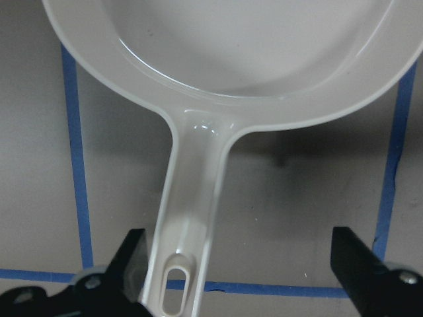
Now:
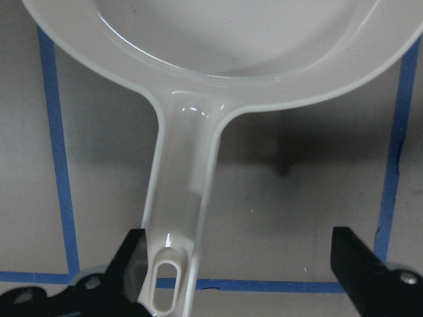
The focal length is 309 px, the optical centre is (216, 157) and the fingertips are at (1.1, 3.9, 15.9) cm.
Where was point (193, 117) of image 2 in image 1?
[204, 134]
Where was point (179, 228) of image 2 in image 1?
[188, 236]
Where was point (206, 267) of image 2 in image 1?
[212, 270]
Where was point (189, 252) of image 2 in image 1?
[198, 257]
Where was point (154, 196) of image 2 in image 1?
[168, 207]
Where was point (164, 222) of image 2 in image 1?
[175, 230]
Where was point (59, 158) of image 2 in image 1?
[77, 168]
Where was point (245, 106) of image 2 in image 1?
[252, 126]
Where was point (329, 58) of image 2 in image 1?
[331, 80]
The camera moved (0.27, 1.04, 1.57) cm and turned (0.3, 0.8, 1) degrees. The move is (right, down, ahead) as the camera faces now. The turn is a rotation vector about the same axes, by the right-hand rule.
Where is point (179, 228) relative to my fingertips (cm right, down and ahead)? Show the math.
In image 1: (188, 236)
Lens distortion: small, but the parallax is too slight for a reliable depth
Depth: about 17.1 cm
Right of the camera = (x - centre x) * depth / focal length = (179 - 216) * 17.1 / 309 = -2.0 cm
Down from the camera = (y - centre y) * depth / focal length = (228 - 157) * 17.1 / 309 = 3.9 cm
Offset = (right, down, depth) - fingertips = (-2.0, 3.9, 17.1) - (1.1, 3.9, 15.9) = (-3.1, 0.0, 1.2) cm
Would closing now pinch that exact spot? maybe
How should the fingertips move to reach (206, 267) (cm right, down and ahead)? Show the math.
In image 1: (212, 270)
Lens distortion: small
With the camera's turn undone = (212, 270) rotated by (-0.3, -0.8, -1) degrees = (210, 272)
Shift in y = 272 - 267 = 5 px, too small to triangulate
Depth: about 24.1 cm
Right of the camera = (x - centre x) * depth / focal length = (206 - 216) * 24.1 / 309 = -0.8 cm
Down from the camera = (y - centre y) * depth / focal length = (267 - 157) * 24.1 / 309 = 8.6 cm
Offset = (right, down, depth) - fingertips = (-0.8, 8.6, 24.1) - (1.1, 3.9, 15.9) = (-1.9, 4.7, 8.2) cm
Would closing now pinch that exact spot? no
